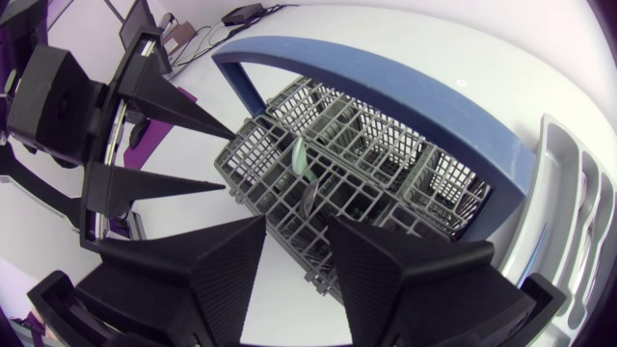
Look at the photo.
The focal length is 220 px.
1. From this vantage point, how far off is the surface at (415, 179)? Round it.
14 centimetres
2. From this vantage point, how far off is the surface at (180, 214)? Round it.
37 centimetres
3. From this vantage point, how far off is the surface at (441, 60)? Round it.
33 centimetres
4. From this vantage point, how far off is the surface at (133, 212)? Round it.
40 centimetres
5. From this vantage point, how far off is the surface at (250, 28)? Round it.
77 centimetres
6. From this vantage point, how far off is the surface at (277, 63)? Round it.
9 centimetres
